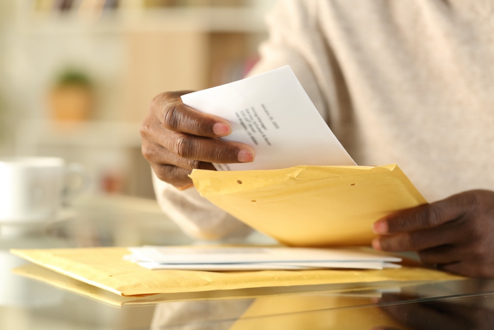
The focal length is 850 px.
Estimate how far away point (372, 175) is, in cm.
60.1
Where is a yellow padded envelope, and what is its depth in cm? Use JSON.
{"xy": [177, 282], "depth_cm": 58.5}
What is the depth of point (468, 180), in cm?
86.4
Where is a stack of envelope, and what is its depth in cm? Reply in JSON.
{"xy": [258, 258], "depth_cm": 65.9}
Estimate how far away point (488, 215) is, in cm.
68.1
